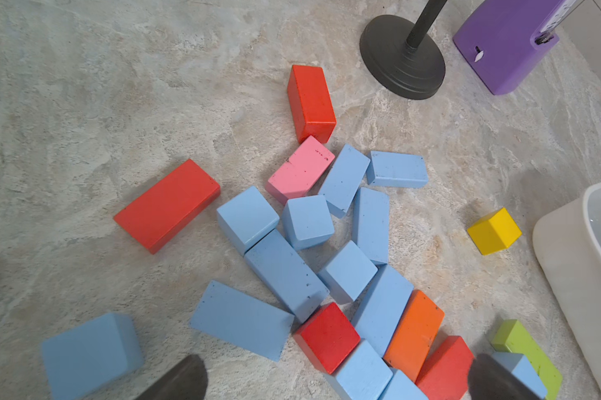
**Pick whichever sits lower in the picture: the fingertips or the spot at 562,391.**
The spot at 562,391 is lower in the picture.

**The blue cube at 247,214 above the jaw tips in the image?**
Yes.

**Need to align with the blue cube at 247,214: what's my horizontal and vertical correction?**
That's 6.0 cm left and 0.2 cm up.

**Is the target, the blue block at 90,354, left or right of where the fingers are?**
Looks like left.

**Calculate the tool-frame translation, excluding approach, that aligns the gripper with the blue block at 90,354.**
The gripper should go 11.8 cm left and 3.0 cm down.

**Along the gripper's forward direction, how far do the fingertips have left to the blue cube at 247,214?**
It's 9.6 cm.

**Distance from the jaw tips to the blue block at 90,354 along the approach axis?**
Approx. 2.5 cm.

